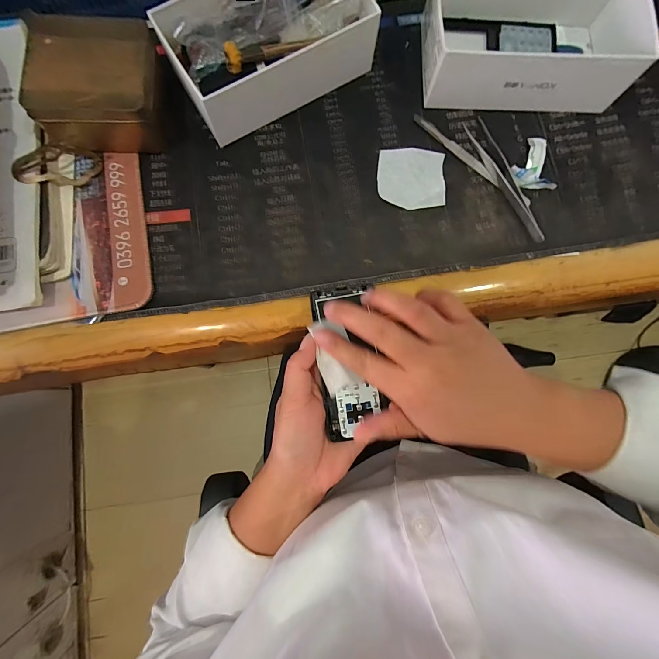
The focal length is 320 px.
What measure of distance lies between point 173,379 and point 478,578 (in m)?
1.077

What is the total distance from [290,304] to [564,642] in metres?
0.254

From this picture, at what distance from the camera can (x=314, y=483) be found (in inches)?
9.99

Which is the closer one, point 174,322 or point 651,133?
point 174,322

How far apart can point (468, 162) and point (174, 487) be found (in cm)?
120.2

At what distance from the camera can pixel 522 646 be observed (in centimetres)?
15.4

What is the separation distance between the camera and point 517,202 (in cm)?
29.5

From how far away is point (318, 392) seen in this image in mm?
266

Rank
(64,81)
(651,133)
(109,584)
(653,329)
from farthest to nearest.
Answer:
(653,329) > (109,584) > (651,133) > (64,81)

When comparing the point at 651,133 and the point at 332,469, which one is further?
the point at 651,133

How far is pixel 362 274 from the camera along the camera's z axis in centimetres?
28.6

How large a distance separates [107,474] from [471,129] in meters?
1.235

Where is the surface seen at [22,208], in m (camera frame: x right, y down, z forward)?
(-0.255, -0.101, 0.261)

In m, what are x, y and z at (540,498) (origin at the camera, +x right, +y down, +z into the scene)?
(0.142, 0.114, 0.222)

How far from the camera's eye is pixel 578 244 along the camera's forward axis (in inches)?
11.84

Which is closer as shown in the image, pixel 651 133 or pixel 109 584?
pixel 651 133

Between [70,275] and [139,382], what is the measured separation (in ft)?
2.974

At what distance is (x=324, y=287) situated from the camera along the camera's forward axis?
27.9 cm

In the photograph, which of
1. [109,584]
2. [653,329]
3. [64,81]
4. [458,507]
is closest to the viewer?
[458,507]

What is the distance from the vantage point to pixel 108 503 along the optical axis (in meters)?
0.969

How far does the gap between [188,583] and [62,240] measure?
0.316m

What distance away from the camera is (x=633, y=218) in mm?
305

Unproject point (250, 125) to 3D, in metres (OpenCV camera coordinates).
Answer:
(-0.075, -0.191, 0.301)
